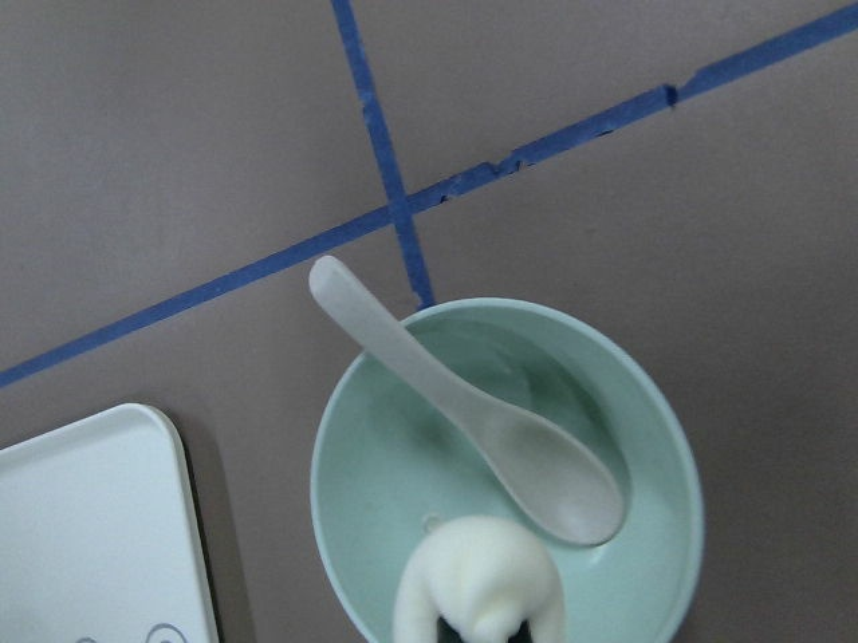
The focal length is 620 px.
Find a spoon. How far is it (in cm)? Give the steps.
Location: (495, 430)
Endpoints: (332, 256), (613, 536)
Size in the image = √((613 − 332)² + (536 − 256)²) = 397 px
Real size ≈ 15.2 cm
Depth = focal length × real size / size in the image = 620 × 15.2 / 397 = 23.7 cm
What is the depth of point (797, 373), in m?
0.226
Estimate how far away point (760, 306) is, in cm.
23.2
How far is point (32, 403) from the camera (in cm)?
39.0
